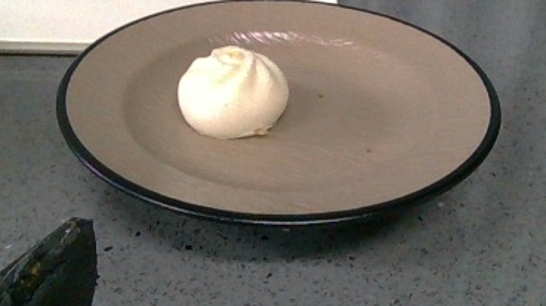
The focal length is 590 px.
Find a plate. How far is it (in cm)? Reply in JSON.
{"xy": [422, 114], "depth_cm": 31.4}
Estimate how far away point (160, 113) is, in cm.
31.8
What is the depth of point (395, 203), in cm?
23.1
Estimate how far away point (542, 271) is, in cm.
26.2
